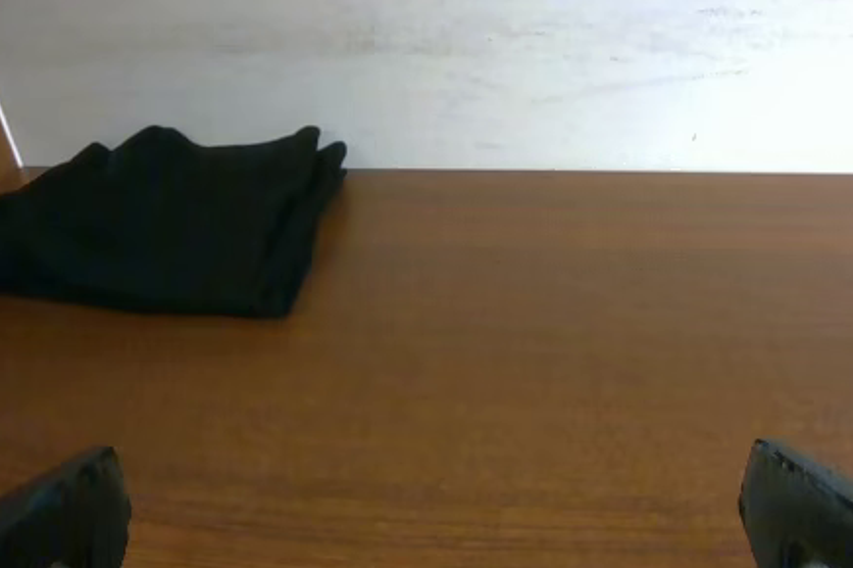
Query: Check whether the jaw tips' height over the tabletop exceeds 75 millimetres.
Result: yep
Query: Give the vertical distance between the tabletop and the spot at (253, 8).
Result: 157 millimetres
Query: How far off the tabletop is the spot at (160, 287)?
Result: 18 millimetres
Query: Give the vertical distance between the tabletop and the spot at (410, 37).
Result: 128 millimetres
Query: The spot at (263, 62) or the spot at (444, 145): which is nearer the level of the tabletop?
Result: the spot at (444, 145)
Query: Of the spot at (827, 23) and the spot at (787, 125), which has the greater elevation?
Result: the spot at (827, 23)
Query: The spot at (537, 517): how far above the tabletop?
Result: 0 millimetres
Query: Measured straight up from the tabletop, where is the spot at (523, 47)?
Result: 117 millimetres
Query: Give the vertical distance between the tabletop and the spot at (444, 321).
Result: 0 millimetres
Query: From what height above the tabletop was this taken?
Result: 250 millimetres
